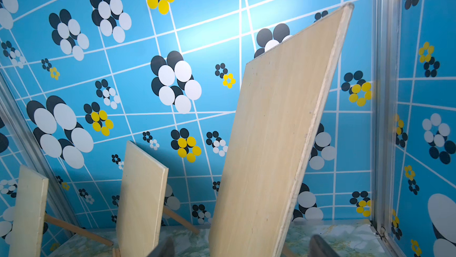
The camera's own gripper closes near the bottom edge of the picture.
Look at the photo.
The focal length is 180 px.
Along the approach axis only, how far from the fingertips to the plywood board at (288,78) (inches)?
~6.1 inches
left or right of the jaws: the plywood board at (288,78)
Right
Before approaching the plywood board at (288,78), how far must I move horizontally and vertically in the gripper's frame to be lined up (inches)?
Right by 2.3 inches, up by 2.3 inches
